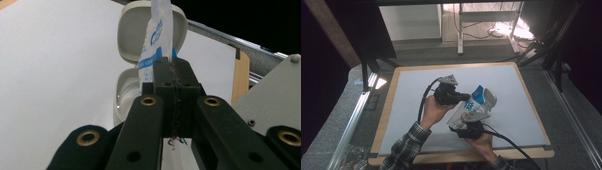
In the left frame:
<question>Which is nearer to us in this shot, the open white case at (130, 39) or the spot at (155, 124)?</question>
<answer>spot at (155, 124)</answer>
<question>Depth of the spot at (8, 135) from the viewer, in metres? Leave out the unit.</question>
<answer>0.259</answer>
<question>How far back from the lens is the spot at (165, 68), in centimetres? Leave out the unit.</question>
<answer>10.7</answer>
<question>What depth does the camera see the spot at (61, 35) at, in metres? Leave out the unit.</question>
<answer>0.381</answer>
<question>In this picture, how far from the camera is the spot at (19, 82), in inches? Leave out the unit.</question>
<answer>12.0</answer>
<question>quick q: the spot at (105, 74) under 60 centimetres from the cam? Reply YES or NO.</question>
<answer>YES</answer>
